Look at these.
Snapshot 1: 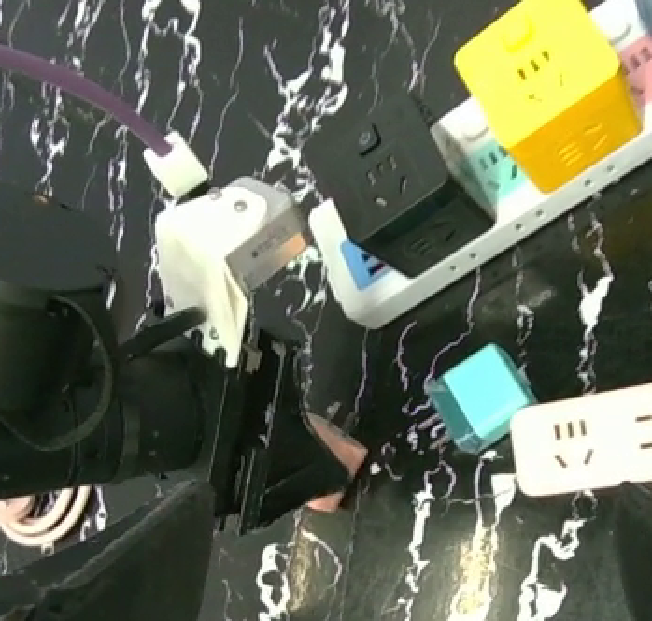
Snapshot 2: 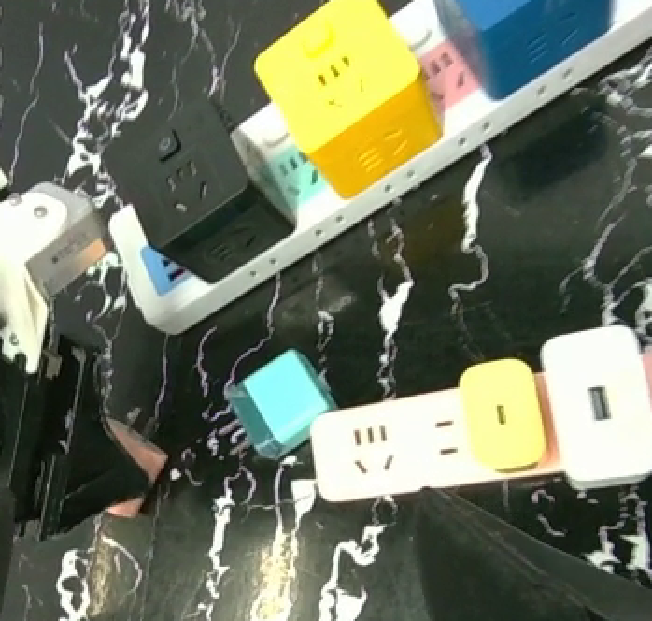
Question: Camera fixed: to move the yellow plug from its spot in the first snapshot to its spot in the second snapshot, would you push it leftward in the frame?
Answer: yes

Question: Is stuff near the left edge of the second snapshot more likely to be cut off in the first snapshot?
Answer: no

